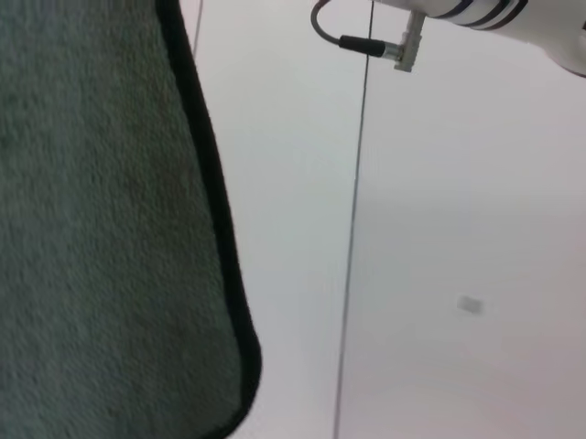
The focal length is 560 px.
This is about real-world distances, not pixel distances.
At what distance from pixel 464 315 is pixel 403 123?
30.4cm

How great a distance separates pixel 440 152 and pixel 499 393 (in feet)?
1.136

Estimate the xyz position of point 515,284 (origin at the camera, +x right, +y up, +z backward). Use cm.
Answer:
(30.7, -8.5, -75.5)

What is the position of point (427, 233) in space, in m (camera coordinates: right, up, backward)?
(0.204, -0.017, -0.813)

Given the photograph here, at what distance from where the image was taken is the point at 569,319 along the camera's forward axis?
28.42 inches

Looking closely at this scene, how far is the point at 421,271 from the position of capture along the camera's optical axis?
804 mm

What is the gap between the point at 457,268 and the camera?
788 mm

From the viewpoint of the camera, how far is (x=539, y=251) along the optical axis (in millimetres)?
753

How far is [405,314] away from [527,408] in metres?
0.192

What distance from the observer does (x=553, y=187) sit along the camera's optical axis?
2.510 feet

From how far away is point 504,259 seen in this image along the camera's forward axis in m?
0.767

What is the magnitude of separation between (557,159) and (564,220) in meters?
0.087

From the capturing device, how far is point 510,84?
0.821 meters

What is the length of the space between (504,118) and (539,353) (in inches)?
13.05

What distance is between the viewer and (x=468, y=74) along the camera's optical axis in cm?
84.7

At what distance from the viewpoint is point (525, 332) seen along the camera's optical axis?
0.738 meters

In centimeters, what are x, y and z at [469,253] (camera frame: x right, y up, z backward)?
(25.6, -4.5, -78.7)

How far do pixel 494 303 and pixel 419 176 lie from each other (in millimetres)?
211
